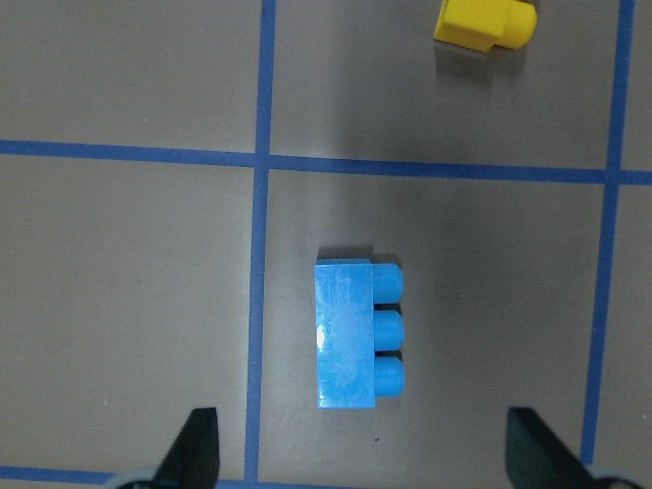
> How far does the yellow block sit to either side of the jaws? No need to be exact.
8 centimetres right
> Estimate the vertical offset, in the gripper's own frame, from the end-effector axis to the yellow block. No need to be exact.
18 centimetres up
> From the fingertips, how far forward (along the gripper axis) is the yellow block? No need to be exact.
14 centimetres
